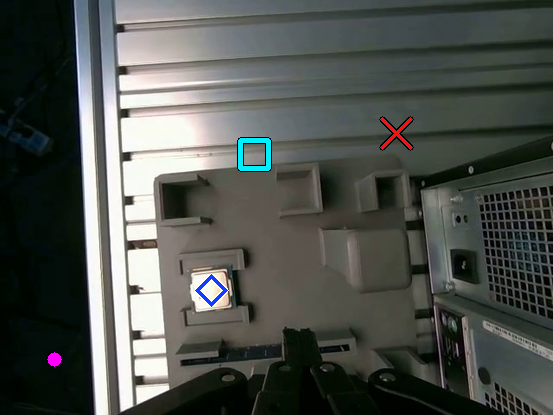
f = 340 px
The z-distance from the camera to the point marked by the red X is 0.31 metres.
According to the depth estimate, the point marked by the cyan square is 0.31 metres from the camera.
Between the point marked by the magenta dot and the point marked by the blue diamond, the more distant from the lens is the point marked by the magenta dot.
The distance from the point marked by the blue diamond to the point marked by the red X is 0.21 metres.
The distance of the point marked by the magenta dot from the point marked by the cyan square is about 1.19 metres.
